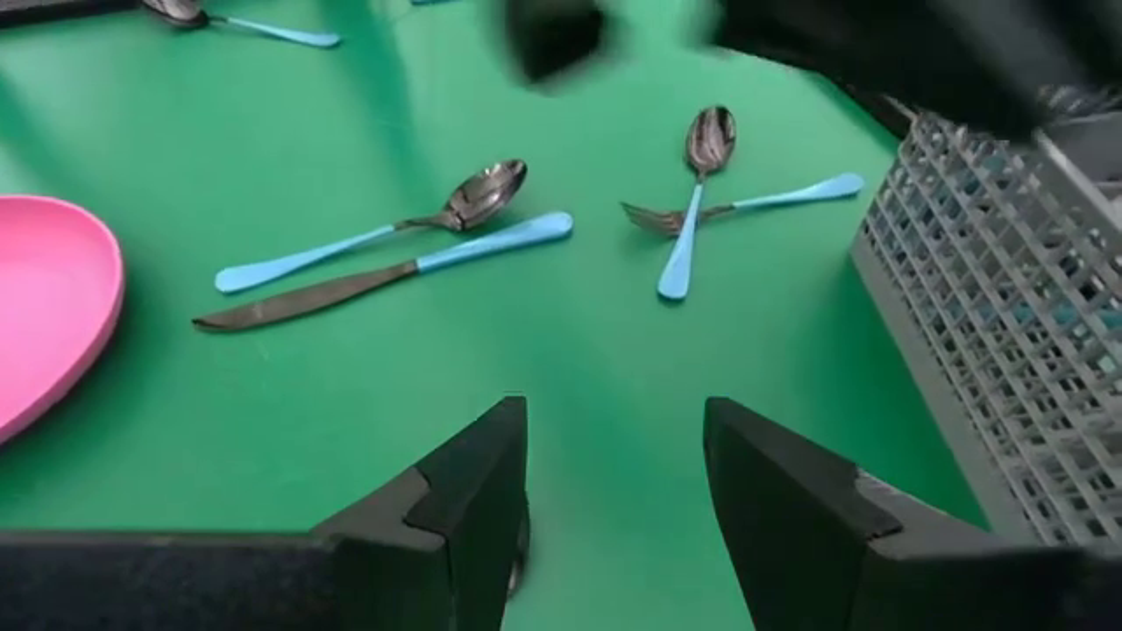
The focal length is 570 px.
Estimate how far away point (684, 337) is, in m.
0.317
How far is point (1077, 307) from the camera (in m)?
0.203
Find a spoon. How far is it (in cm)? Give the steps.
Position in the image: (481, 195)
Opposite edges: (245, 289), (523, 181)
Size in pixels = sqrt((523 - 245)^2 + (289 - 181)^2) = 298 px
Real size: about 17.9 cm
Distance from the camera = focal length * real size / size in pixels = 570 * 17.9 / 298 = 34.2 cm
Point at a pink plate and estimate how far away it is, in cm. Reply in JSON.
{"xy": [60, 253], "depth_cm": 34.0}
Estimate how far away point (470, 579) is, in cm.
6.6
